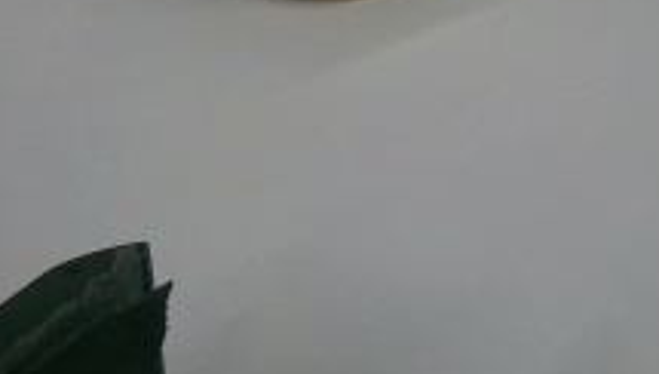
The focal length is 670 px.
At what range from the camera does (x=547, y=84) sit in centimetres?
27.6

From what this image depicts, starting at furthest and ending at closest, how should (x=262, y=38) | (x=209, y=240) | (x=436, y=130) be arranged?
(x=262, y=38)
(x=436, y=130)
(x=209, y=240)

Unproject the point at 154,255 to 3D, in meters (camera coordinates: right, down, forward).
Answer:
(-0.049, 0.020, 0.200)

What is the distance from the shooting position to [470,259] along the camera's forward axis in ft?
0.67

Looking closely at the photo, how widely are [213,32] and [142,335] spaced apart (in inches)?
8.72

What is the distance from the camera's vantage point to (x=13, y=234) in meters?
0.20

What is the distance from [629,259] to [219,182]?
0.14 meters

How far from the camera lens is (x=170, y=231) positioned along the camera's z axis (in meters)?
0.21

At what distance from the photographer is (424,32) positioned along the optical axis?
0.30 meters

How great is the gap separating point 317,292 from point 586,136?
130mm

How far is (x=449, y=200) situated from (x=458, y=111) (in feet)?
0.17

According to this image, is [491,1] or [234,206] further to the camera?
[491,1]

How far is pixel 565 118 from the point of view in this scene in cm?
25.9

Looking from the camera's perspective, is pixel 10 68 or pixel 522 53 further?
pixel 522 53

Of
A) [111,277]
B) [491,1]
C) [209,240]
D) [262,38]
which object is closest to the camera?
[111,277]

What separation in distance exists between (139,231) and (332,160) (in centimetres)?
6.7

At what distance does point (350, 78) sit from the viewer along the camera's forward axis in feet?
0.88

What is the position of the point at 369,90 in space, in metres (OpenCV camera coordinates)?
(0.016, -0.038, 0.264)

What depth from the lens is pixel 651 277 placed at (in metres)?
0.20

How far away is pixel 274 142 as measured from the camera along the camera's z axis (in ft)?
0.79

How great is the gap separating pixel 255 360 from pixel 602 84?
194 mm

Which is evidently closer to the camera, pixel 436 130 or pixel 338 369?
pixel 338 369

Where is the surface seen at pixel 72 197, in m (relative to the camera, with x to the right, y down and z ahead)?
(-0.077, 0.004, 0.215)
